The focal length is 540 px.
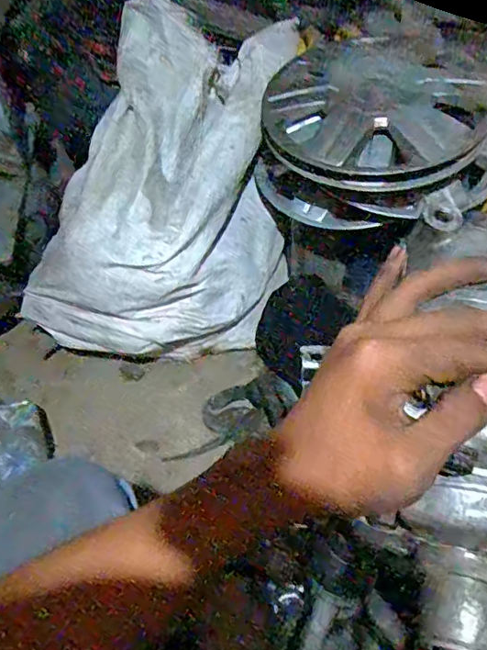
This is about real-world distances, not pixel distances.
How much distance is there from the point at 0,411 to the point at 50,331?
0.510ft

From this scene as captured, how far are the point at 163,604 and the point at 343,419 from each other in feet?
1.39

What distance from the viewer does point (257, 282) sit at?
0.96 metres

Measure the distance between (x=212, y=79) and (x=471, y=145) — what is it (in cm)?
44.2

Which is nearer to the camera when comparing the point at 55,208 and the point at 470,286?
the point at 470,286

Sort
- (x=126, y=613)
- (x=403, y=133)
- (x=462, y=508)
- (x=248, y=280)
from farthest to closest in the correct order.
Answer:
(x=248, y=280) → (x=403, y=133) → (x=126, y=613) → (x=462, y=508)

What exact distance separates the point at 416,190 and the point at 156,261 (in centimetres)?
40.8

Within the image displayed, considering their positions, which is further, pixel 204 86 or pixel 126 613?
pixel 204 86

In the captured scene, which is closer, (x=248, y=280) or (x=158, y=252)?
(x=158, y=252)

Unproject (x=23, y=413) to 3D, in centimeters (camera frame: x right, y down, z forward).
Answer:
(-36.7, 14.7, 89.6)

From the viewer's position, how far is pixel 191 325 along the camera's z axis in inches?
35.69

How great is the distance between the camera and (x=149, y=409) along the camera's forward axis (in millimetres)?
1017

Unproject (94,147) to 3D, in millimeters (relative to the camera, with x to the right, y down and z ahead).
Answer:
(-251, -298, 894)

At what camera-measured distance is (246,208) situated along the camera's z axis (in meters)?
0.89

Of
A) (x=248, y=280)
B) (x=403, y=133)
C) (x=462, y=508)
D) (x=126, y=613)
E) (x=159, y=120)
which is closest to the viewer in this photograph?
(x=462, y=508)

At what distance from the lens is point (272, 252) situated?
98.7 cm

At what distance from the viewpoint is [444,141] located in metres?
0.77

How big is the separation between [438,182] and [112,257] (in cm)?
49.5

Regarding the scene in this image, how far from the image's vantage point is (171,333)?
0.90 metres

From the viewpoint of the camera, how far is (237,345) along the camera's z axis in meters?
1.00

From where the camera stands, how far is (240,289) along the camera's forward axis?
36.94 inches

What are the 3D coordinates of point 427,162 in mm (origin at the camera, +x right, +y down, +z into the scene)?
(269, -238, 781)

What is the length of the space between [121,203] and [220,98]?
0.940ft
